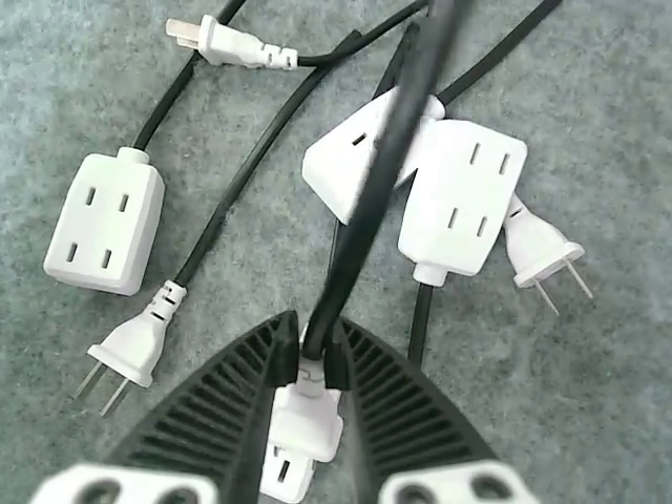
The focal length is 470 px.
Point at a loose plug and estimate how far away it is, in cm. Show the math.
Location: (538, 251)
Endpoints: (521, 286), (562, 234)
Size in pixels = √((562 - 521)² + (286 - 234)²) = 66 px
Physical size ≈ 2.3 cm
Distance from the camera = focal length · physical size / size in pixels = 470 · 2.3 / 66 = 16.4 cm
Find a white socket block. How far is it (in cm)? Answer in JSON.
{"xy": [286, 478], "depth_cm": 15.4}
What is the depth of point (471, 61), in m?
0.199
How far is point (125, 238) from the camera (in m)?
0.174
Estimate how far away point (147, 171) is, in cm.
18.0
